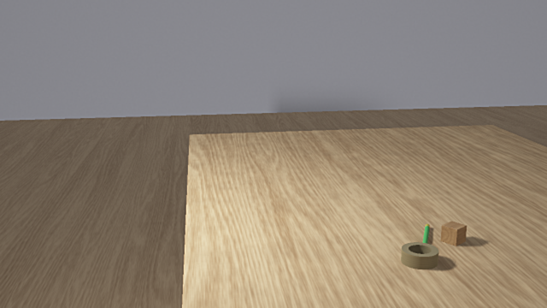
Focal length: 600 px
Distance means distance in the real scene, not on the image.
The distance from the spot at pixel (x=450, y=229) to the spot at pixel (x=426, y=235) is 0.040 m.
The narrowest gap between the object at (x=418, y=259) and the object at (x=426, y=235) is 0.011 m.
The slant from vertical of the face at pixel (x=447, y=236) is 0 degrees.
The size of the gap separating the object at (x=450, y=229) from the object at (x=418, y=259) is 0.061 m.
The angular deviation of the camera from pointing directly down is 76 degrees.
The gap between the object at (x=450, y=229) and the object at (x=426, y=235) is 0.018 m.
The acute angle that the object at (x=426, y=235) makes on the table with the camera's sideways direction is 73 degrees.
